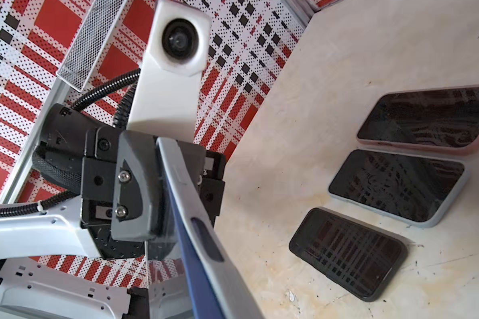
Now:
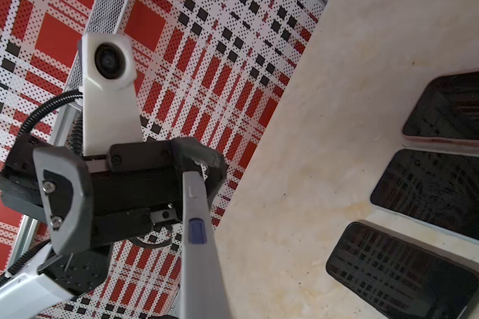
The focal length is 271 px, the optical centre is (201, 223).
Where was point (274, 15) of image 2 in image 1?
[261, 30]
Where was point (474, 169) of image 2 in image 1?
[406, 165]
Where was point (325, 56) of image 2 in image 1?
[302, 71]
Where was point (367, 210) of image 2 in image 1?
[326, 199]
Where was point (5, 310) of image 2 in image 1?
moved
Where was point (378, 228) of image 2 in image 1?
[333, 213]
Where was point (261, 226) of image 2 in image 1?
[236, 214]
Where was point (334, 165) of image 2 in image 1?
[302, 163]
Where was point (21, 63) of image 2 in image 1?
[18, 36]
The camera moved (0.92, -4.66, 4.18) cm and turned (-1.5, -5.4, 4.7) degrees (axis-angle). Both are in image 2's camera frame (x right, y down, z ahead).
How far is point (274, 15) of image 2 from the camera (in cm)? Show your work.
Match in image 1: (261, 30)
Lens distortion: small, but non-square pixels can throw off triangulation
Depth ≈ 65.1 cm
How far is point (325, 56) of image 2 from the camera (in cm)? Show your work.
Match in image 1: (302, 71)
Lens distortion: small, but non-square pixels can throw off triangulation
Depth ≈ 54.6 cm
